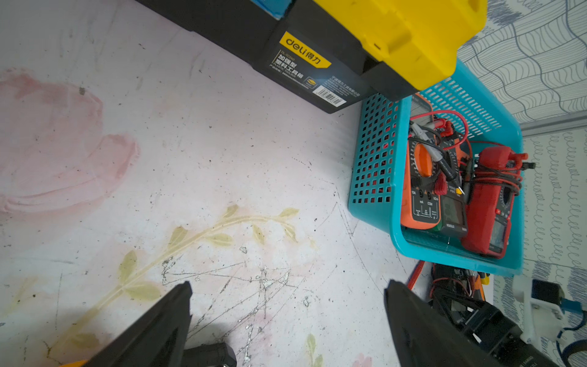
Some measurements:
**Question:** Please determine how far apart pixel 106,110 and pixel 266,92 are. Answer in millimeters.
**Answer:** Roughly 163 millimeters.

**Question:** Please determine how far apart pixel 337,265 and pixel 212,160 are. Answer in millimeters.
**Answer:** Roughly 216 millimeters.

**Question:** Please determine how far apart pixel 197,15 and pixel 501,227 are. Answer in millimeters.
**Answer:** Roughly 523 millimeters.

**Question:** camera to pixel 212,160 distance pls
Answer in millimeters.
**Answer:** Around 228 millimeters.

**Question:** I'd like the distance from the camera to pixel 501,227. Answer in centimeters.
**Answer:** Maybe 34.8 centimeters.

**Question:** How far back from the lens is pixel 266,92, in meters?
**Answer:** 0.264 meters from the camera.

